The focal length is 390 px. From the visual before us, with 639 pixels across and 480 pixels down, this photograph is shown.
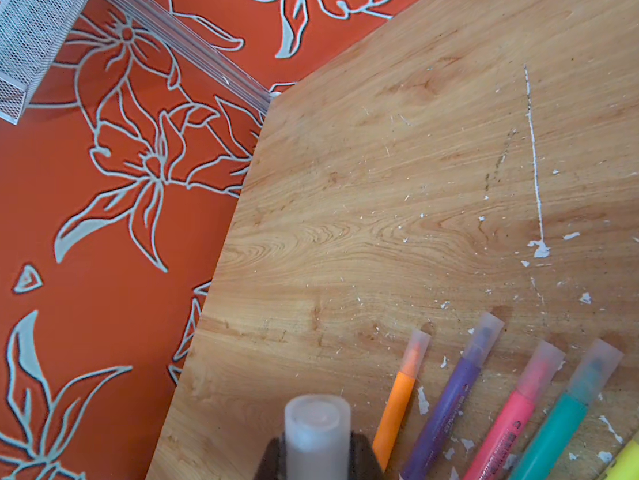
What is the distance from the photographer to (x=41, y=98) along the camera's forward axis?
1.998 feet

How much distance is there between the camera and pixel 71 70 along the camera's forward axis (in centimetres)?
63.9

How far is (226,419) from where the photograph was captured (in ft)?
1.662

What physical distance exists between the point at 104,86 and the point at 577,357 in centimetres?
75.3

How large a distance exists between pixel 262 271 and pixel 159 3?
51.5 centimetres

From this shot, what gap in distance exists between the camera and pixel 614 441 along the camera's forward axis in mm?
215

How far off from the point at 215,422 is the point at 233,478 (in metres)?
0.088

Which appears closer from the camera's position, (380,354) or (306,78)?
(380,354)

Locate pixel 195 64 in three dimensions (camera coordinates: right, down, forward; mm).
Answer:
(-251, -332, 779)

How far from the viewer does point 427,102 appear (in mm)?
439

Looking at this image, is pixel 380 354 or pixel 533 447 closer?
pixel 533 447

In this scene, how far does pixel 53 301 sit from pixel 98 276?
6.9 centimetres

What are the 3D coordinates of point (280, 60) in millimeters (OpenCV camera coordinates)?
(-77, -329, 756)

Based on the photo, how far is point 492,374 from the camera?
277mm

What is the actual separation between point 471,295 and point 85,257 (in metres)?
0.593

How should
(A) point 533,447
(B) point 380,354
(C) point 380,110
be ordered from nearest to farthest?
(A) point 533,447 < (B) point 380,354 < (C) point 380,110

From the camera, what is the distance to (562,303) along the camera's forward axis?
10.20 inches

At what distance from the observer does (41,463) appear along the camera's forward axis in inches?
22.44

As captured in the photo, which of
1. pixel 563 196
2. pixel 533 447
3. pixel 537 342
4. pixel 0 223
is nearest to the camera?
pixel 533 447

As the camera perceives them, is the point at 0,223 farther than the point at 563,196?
Yes

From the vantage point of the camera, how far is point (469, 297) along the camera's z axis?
0.312m

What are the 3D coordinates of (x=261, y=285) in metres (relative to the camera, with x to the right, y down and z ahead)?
(-0.085, 0.062, 0.567)

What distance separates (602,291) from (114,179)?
2.264 ft
